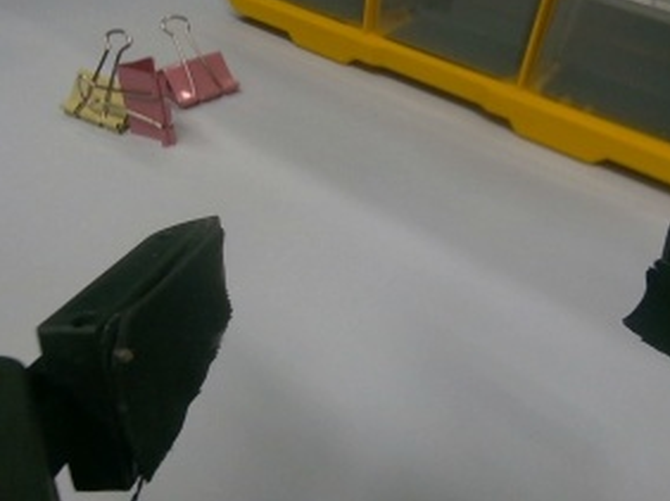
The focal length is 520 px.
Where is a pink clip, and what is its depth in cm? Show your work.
Position in the image: (148, 110)
Edges: (135, 63), (154, 139)
Size in pixels = √((154 − 135)² + (139 − 63)²) = 78 px
Real size ≈ 4.2 cm
Distance = focal length × real size ÷ size in pixels = 520 × 4.2 ÷ 78 = 28.0 cm
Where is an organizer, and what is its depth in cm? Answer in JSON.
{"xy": [630, 43], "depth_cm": 28.0}
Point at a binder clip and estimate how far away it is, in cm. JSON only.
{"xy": [196, 79], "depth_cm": 32.1}
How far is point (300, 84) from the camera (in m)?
0.356
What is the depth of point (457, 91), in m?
0.347
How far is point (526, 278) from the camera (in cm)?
23.7
